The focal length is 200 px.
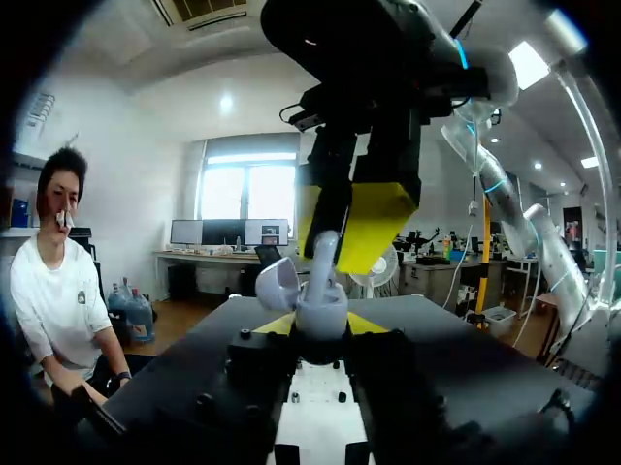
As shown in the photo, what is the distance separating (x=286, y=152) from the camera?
2.76m

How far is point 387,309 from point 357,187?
56.4 centimetres

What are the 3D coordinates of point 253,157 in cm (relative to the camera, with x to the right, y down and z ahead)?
(-98.5, -119.3, 278.6)

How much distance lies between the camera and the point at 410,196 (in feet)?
0.23

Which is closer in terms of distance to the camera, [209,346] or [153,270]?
[209,346]

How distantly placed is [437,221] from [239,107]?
3.10 meters

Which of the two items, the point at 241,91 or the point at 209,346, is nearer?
the point at 209,346

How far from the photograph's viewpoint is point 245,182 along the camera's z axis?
9.272ft

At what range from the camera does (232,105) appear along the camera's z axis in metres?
1.93

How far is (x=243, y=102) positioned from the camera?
1.91 m

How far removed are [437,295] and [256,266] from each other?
1.79 meters

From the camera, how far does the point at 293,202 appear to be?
112.43 inches

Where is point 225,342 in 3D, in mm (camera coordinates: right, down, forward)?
(-189, 213, 341)

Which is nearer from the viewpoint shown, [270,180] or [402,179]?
[402,179]

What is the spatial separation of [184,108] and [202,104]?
0.27m

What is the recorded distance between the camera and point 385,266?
1095 mm

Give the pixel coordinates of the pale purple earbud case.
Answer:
(320, 308)

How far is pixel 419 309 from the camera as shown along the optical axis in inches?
20.80
